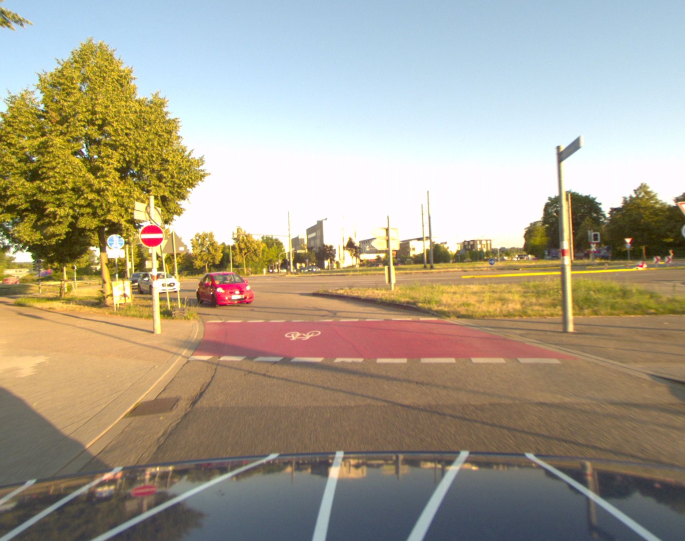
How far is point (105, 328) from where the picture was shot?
11.3m

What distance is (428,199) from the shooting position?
4049 centimetres

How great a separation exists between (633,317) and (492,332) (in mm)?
3596

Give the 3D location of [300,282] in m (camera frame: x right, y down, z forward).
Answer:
(-3.62, 0.98, 31.25)

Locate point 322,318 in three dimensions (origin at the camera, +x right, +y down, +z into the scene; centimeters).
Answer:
(-64, 147, 1131)

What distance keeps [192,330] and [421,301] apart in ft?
23.9

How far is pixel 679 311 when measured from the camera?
8875mm

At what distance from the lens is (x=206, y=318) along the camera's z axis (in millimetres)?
12976

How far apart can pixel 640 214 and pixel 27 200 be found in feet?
266

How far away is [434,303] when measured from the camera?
37.0 feet

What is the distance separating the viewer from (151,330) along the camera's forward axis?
35.4 ft

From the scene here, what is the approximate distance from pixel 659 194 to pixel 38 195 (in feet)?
270

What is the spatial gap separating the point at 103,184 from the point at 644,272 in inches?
1217

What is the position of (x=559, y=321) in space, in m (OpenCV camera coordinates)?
(5.23, 1.22, 8.99)

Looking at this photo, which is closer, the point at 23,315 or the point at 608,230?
the point at 23,315

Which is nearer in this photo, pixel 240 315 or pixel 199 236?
pixel 240 315

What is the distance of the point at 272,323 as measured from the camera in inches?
433

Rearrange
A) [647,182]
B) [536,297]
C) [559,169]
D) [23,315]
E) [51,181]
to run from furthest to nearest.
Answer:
[647,182] → [23,315] → [51,181] → [536,297] → [559,169]

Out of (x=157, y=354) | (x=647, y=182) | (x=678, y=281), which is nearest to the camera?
(x=157, y=354)

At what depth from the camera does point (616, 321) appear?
8.65 m

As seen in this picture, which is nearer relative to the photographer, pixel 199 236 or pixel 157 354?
pixel 157 354

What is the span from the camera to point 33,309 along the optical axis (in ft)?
58.2

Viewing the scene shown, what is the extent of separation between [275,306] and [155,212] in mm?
7161
